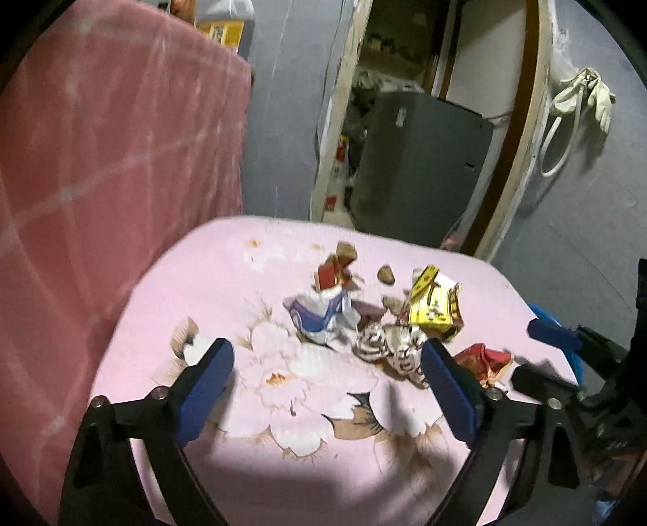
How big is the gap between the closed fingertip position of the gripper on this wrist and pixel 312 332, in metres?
0.04

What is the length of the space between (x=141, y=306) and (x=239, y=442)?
12.9cm

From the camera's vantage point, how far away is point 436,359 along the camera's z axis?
0.09 meters

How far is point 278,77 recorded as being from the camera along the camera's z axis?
1.525ft

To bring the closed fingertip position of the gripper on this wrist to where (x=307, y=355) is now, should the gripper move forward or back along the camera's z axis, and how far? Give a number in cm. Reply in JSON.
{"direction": "forward", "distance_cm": 2.2}

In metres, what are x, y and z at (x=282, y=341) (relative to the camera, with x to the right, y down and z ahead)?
(-0.028, 0.045, 0.157)

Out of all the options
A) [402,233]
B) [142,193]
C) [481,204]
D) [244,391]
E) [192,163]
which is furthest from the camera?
[402,233]

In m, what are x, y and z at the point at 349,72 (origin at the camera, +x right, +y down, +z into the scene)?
(0.063, -0.514, 0.481)

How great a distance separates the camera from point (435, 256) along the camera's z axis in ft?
1.06

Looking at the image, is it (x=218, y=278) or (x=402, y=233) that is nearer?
(x=218, y=278)

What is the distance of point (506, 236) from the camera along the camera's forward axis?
80.7 centimetres

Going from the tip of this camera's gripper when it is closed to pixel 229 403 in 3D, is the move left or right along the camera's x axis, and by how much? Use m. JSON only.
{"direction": "left", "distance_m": 0.052}

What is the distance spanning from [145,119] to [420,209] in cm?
118.8

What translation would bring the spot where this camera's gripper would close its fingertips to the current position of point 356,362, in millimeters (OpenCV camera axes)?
(21, 24, 25)

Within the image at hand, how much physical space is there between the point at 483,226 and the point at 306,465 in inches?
41.72

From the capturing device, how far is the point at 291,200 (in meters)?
0.68

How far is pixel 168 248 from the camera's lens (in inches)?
10.25

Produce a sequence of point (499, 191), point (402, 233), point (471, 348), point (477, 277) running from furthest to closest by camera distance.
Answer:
point (402, 233) → point (499, 191) → point (477, 277) → point (471, 348)

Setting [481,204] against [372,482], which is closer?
[372,482]

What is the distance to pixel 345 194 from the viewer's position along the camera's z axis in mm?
1613

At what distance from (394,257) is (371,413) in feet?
0.68

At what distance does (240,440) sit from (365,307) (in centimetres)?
12.4

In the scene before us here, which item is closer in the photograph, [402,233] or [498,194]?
[498,194]

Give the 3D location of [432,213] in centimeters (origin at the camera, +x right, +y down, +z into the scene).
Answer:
(54.4, -30.0, 115.1)

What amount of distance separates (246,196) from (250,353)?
23.69 inches

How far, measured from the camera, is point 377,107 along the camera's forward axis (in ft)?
3.77

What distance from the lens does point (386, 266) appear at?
0.26m
